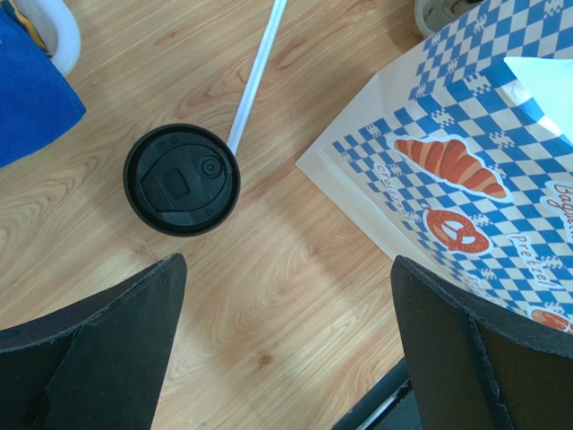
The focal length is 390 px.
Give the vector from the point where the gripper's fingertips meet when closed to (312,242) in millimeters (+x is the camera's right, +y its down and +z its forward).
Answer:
(28, 11, 281)

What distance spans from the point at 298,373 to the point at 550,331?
1.242 ft

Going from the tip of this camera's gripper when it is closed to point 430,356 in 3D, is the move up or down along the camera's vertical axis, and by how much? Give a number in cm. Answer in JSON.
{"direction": "down", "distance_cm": 2.0}

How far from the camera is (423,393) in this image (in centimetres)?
11.3

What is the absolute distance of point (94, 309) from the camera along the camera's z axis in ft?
0.299

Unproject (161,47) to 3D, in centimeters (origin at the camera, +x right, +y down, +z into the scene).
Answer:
(-12.5, -16.7, 38.8)

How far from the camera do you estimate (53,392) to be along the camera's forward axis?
6.7cm

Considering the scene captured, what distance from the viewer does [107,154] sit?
0.374m

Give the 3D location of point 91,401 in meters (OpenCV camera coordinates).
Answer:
(-0.041, 0.039, 0.080)

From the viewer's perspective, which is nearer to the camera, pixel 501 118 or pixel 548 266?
pixel 501 118

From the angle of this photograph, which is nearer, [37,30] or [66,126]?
[66,126]

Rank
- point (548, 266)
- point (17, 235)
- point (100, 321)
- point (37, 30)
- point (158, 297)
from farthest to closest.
point (17, 235) → point (37, 30) → point (548, 266) → point (158, 297) → point (100, 321)

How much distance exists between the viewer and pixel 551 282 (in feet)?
0.875

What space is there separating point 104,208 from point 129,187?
102 mm

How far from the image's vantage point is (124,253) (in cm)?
37.7

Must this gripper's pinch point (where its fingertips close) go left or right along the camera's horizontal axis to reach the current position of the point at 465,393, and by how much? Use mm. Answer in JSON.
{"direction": "right", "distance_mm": 40}

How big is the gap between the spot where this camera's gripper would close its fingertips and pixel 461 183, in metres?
0.154

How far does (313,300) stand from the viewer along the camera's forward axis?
0.430 m

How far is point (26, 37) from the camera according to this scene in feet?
0.865

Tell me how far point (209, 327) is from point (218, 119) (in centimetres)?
21.5

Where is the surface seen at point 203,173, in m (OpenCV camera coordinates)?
(-0.064, -0.032, 0.299)

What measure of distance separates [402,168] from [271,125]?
183 millimetres

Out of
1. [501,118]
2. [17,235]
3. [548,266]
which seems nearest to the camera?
[501,118]

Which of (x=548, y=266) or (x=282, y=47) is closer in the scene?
(x=548, y=266)

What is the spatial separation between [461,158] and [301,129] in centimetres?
22.5

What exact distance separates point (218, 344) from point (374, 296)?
18.6 cm

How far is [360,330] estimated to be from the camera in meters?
0.446
